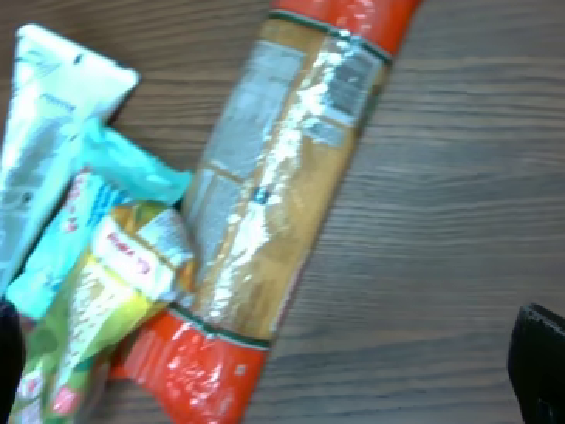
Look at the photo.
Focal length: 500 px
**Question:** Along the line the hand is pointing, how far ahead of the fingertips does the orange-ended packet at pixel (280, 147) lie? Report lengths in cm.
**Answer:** 18.7 cm.

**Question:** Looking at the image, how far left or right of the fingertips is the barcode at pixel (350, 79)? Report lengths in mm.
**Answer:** 48 mm right.

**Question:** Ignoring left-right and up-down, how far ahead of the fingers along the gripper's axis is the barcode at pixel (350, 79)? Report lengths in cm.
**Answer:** 20.6 cm.

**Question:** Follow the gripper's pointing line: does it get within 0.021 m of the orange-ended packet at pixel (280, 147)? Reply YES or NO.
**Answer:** NO.

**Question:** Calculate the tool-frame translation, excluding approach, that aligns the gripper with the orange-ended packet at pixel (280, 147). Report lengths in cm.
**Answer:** 0.8 cm right, 4.7 cm down.

